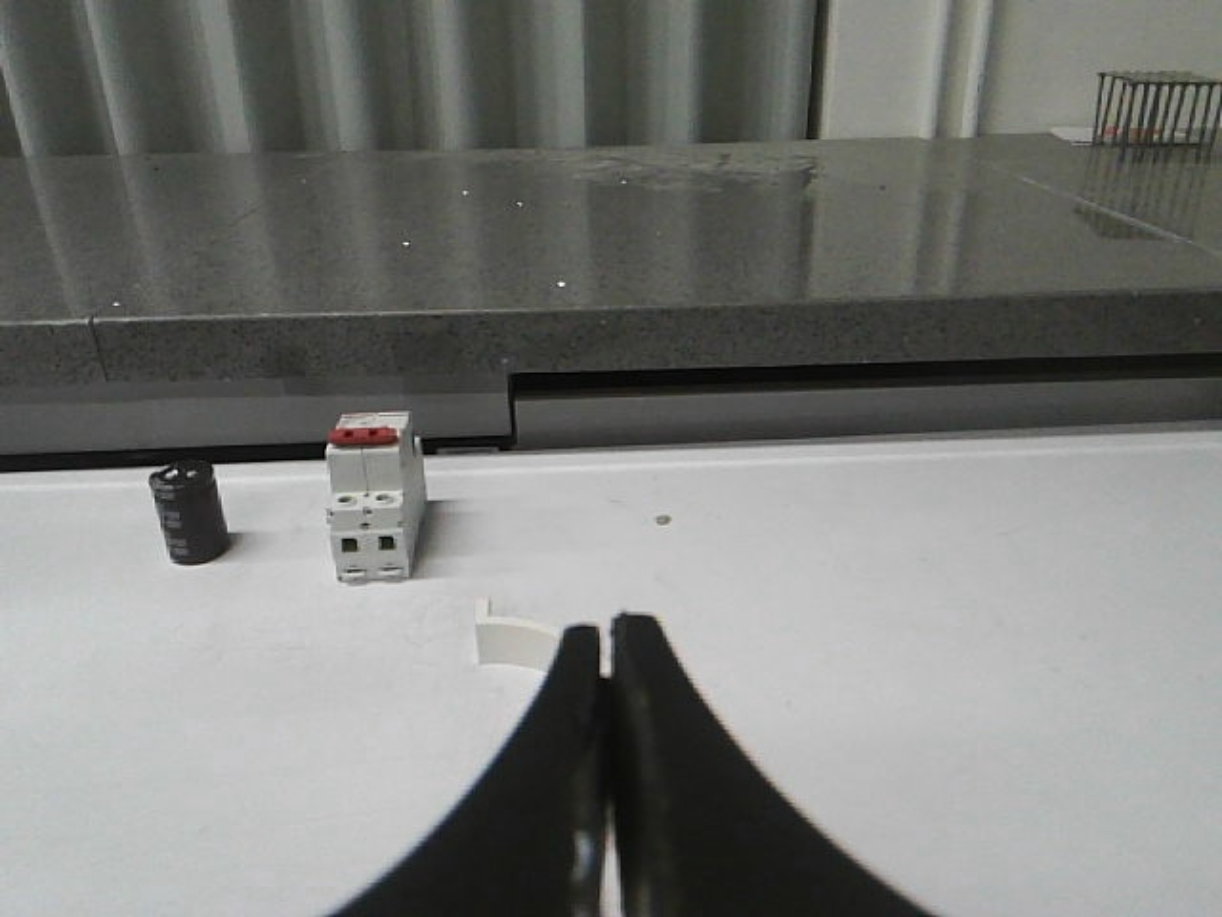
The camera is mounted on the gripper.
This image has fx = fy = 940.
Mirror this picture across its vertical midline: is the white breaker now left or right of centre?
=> Right
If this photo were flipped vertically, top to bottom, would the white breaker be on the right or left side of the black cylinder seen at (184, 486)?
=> Right
